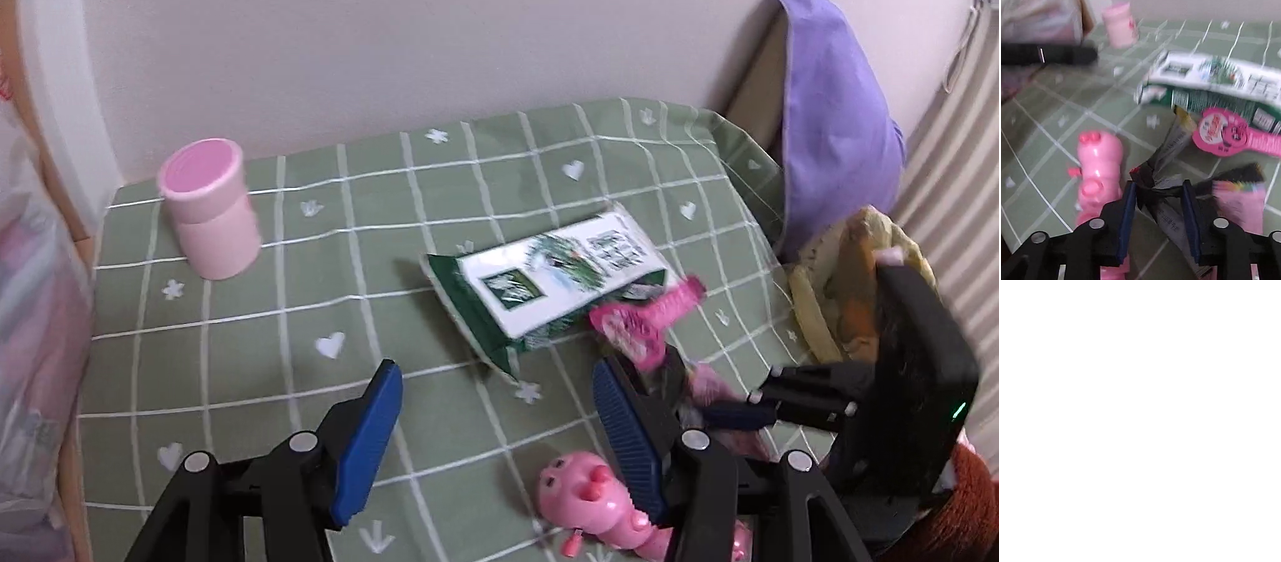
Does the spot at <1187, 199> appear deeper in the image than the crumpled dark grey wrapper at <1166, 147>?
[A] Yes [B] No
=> B
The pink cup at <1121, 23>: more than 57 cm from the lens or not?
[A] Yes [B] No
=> B
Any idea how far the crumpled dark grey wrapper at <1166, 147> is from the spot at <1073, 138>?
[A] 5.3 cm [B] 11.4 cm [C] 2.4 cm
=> B
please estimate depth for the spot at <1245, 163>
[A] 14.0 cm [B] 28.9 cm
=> A
